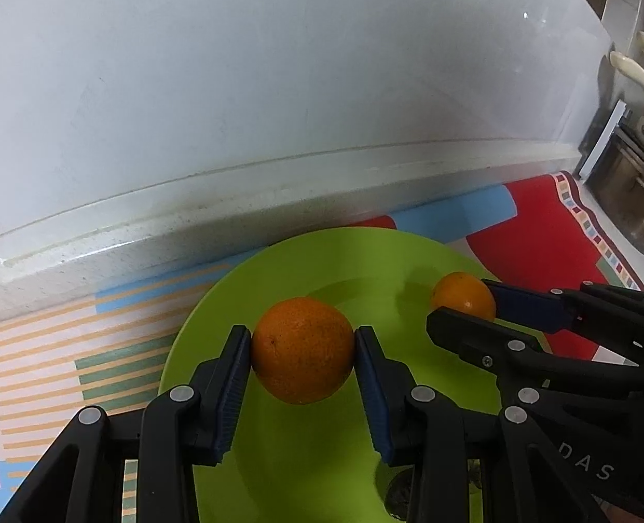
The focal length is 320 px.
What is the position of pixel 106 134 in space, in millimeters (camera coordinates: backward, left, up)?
(-105, 91, 54)

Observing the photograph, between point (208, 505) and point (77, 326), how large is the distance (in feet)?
0.371

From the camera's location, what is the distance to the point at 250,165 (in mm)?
159

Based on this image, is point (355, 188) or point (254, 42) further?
point (355, 188)

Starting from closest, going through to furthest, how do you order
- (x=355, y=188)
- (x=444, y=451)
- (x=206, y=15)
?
(x=444, y=451) → (x=206, y=15) → (x=355, y=188)

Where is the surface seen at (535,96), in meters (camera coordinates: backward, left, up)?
(-0.224, -0.207, 0.154)

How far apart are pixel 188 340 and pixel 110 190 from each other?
0.081 meters

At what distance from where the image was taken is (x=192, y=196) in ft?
0.496

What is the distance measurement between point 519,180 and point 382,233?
0.701ft

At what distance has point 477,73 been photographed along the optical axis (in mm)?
175

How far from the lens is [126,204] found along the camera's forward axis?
0.135m

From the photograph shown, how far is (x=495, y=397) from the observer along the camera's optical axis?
0.152 metres

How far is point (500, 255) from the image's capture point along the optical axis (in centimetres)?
23.2

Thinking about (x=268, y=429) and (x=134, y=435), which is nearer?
(x=134, y=435)

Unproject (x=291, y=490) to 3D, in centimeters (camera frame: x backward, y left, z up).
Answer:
(-11.2, 1.1, -10.0)

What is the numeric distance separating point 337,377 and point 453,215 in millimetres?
184

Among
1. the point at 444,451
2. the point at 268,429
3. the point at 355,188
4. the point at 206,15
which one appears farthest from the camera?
the point at 355,188

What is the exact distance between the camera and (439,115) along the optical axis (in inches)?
7.61

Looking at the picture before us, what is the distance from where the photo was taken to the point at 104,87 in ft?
0.294

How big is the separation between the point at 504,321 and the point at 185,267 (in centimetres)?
18.1

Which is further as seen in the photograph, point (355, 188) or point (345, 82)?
point (355, 188)

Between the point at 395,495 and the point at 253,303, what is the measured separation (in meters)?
0.112

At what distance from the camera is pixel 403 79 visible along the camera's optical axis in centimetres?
15.6
